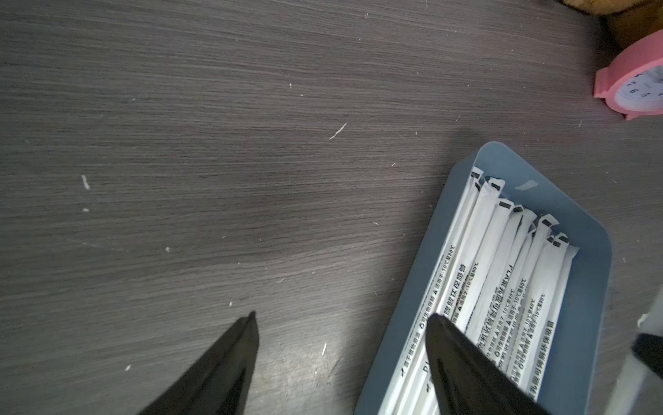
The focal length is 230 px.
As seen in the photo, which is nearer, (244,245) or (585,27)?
(244,245)

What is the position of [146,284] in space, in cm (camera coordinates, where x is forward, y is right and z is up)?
(15.8, -12.9, -5.3)

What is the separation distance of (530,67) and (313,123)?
302 millimetres

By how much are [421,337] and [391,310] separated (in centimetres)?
2.9

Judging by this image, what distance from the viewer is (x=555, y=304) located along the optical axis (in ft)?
0.79

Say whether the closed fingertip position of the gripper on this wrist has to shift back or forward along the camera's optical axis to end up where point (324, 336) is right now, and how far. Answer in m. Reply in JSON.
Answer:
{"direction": "forward", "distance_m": 0.090}

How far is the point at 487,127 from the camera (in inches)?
10.37

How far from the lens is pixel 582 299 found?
9.23 inches

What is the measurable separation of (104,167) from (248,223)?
0.10 metres

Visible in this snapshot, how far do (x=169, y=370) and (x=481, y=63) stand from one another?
1.319 ft

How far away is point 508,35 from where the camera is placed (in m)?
0.29

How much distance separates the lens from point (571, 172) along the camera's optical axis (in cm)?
29.3

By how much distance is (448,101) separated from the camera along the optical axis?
0.829 ft

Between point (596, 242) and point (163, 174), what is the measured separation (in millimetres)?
410

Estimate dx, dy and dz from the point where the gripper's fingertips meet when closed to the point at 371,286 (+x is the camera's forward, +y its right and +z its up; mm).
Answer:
(106, 31, -19)

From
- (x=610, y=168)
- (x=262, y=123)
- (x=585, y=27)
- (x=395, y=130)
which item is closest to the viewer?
(x=262, y=123)

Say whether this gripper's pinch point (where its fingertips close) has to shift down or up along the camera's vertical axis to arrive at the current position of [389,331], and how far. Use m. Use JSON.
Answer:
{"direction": "down", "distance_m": 0.052}

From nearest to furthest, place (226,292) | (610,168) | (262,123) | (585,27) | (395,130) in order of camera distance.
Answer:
(226,292) → (262,123) → (395,130) → (610,168) → (585,27)

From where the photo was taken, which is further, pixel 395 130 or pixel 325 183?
pixel 395 130

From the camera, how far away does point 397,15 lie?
24.9 centimetres

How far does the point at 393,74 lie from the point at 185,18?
0.19 meters

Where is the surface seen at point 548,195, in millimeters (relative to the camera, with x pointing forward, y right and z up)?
(233, 214, 5)

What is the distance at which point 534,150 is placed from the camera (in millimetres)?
280

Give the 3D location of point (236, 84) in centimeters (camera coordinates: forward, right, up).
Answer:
(19.3, -8.3, 9.1)

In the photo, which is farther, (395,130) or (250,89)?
(395,130)

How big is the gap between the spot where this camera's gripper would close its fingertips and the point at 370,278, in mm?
112

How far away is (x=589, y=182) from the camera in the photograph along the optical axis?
301 mm
